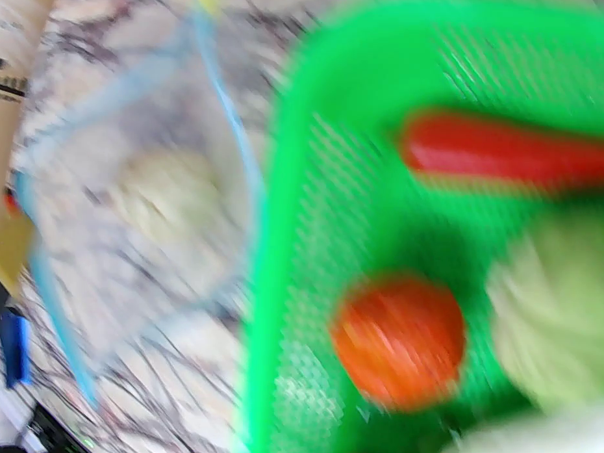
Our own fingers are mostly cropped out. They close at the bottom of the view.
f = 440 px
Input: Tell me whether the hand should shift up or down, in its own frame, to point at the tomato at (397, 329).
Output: In the gripper's own frame, the vertical direction toward the tomato at (397, 329) is down.
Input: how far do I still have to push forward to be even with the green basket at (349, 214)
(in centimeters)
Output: Close to 16.6 cm.
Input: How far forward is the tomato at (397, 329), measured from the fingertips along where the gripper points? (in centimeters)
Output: About 10.3 cm, forward only.
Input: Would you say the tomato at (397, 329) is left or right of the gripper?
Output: Easy: right.
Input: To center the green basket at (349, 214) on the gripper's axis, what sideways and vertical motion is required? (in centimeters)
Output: Move the gripper 1.0 cm to the right and 2.2 cm down.
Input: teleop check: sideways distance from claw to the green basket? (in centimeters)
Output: It comes to 1.0 cm to the right.
